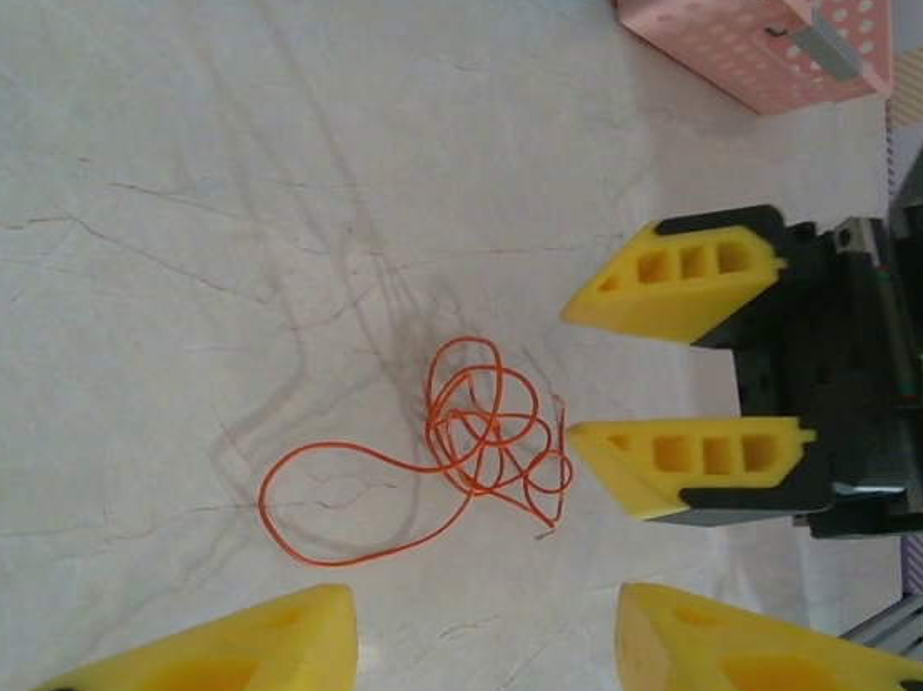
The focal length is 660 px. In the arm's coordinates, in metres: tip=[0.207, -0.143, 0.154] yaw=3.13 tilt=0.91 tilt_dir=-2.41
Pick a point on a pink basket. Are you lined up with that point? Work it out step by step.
Pink basket: pixel (792, 39)
Spot straight below the gripper: (159, 528)
Offset right in the image ≈ 0.284 m
Offset up in the image ≈ 0.241 m
Image right, in the arm's axes = (cos(yaw), sin(yaw)) = (cos(3.13), sin(3.13)) = (-1.000, 0.012)
Image up, in the arm's axes = (-sin(yaw), cos(yaw)) = (-0.012, -1.000)
Move = offset right × image right + offset up × image up = 0.284 × (-1.000, 0.012) + 0.241 × (-0.012, -1.000) = (-0.287, -0.238) m
Target = tip + move = (0.207, -0.143) + (-0.287, -0.238) = (-0.080, -0.381) m
Length of the move = √((-0.287)² + (-0.238)²) = 0.373 m
Lined up (within 0.02 m)? 0.373 ≥ 0.02, so no
